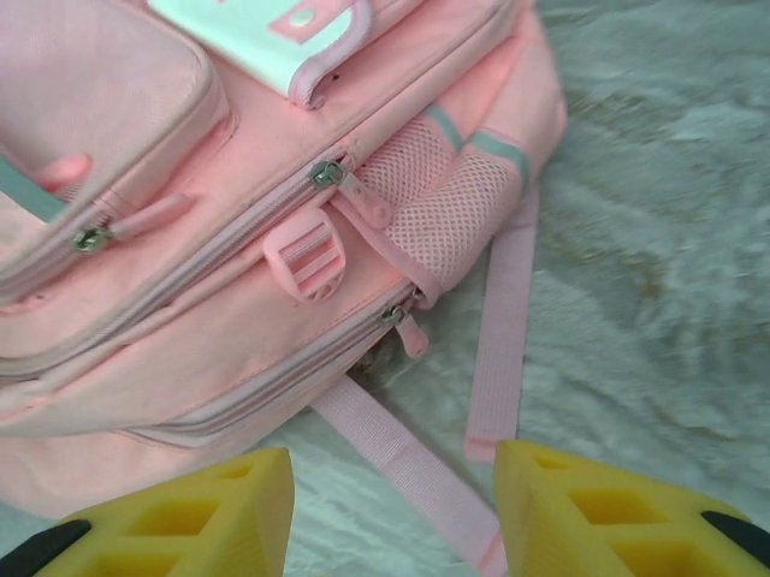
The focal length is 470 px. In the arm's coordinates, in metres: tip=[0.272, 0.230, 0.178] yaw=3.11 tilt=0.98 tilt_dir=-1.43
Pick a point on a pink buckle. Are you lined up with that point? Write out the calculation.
Pink buckle: pixel (307, 259)
Going straight down, the gripper lands at: (474, 518)
Gap right in the picture ~ -0.051 m
Gap up in the picture ~ 0.097 m
Picture right, in the arm's axes = (cos(yaw), sin(yaw)) = (cos(3.11), sin(3.11)) = (-1.000, 0.032)
Picture up, in the arm's axes = (-sin(yaw), cos(yaw)) = (-0.032, -1.000)
Move = gap right * picture right + gap up * picture up = -0.051 * (-1.000, 0.032) + 0.097 * (-0.032, -1.000) = (0.048, -0.099) m
Target = tip + move = (0.272, 0.230) + (0.048, -0.099) = (0.320, 0.131) m
Length of the move = sqrt(0.048**2 + (-0.099)**2) = 0.110 m
Lined up (within 0.02 m)? 0.110 >= 0.02, so no
